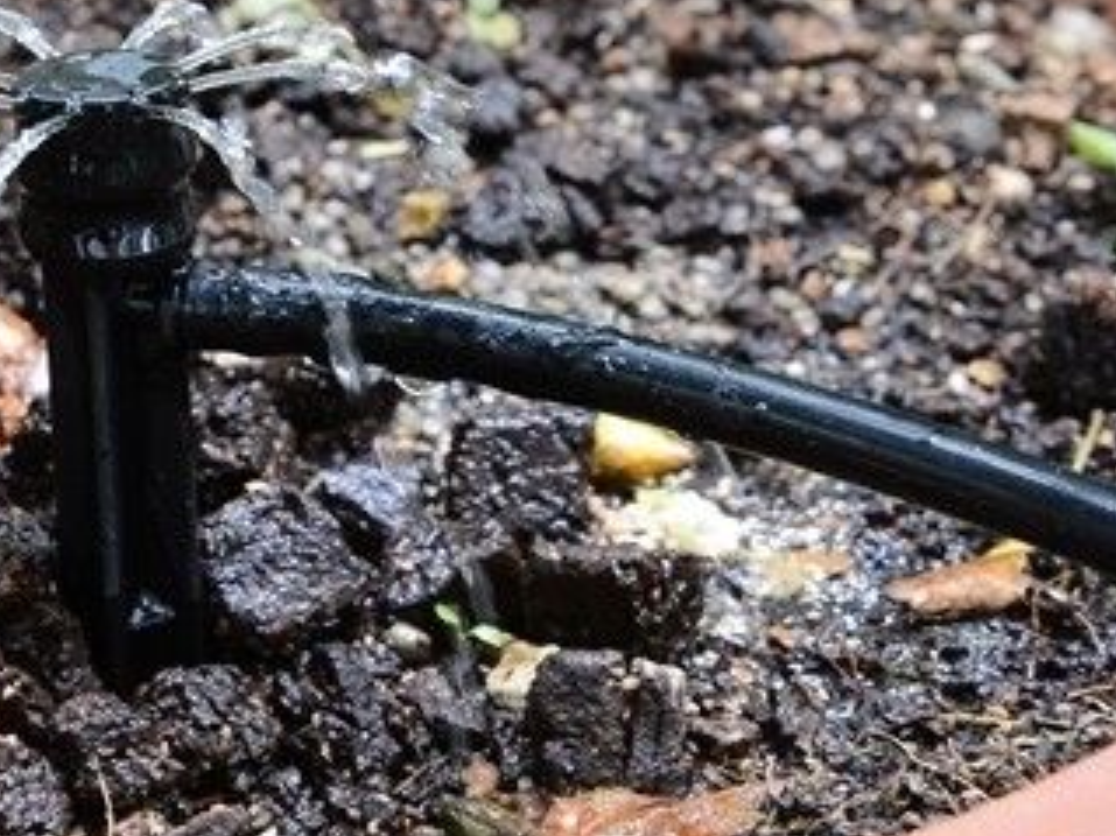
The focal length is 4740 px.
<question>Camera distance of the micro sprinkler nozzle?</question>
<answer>41.3 cm.</answer>
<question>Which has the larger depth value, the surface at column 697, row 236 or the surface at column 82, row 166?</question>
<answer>The surface at column 697, row 236.</answer>
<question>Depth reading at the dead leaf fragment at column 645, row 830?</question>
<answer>40.4 cm.</answer>
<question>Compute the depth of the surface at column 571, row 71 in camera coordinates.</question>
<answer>53.0 cm.</answer>
